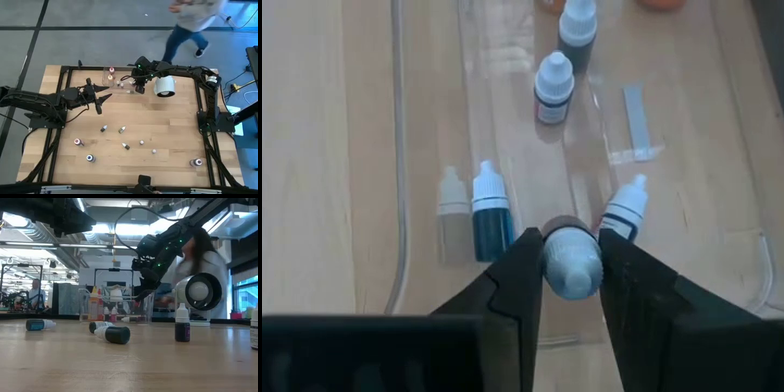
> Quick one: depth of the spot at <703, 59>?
0.185m
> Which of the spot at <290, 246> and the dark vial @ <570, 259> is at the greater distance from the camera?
The spot at <290, 246>
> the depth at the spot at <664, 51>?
0.187m
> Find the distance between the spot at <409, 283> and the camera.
0.171m
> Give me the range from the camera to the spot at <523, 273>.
0.076m
